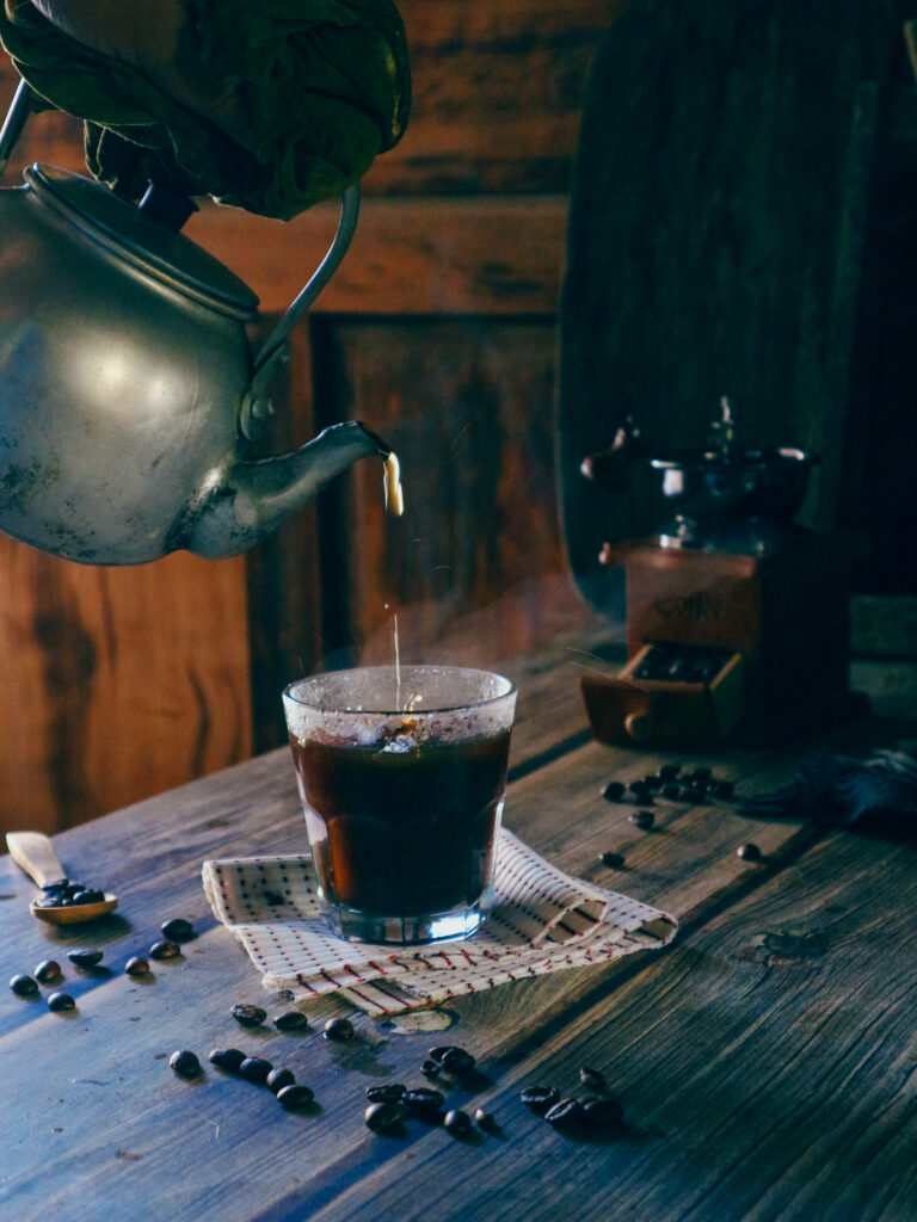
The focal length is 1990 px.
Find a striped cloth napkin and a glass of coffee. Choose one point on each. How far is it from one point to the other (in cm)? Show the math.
Striped cloth napkin: at (442, 968), depth ~ 73.7 cm
Glass of coffee: at (401, 796), depth ~ 75.0 cm
Difference in the image plane ~ 6.5 cm
Depth difference = 75.0 - 73.7 = 1.3 cm
Total distance = sqrt(difference in the image plane**2 + depth difference**2) = sqrt(6.5**2 + 1.3**2) = 6.6 cm
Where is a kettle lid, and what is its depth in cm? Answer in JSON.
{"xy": [142, 241], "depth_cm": 68.5}
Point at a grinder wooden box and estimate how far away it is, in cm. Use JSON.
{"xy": [752, 622], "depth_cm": 102.3}
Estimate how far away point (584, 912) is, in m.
0.772
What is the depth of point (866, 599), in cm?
123.2
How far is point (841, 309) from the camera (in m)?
1.250
